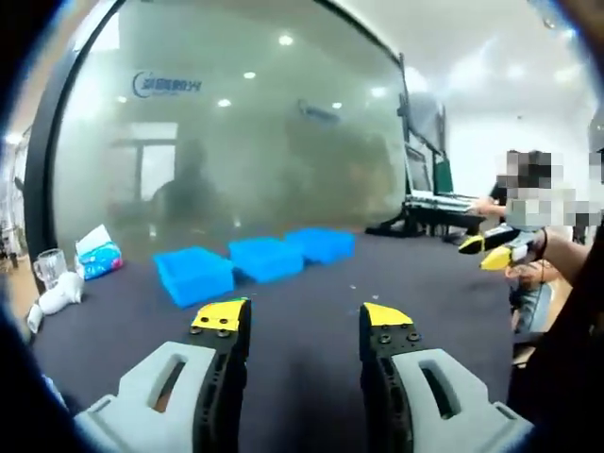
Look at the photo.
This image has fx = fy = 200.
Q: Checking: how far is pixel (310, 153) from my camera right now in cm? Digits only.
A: 78.5
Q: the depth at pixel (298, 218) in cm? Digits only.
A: 77.6
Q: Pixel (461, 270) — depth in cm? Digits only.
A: 34.6
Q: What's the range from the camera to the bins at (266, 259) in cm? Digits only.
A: 36.4
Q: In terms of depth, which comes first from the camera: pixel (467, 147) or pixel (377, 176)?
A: pixel (377, 176)
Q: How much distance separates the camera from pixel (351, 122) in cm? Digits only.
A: 93.2
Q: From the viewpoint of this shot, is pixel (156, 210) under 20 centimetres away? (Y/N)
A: N.
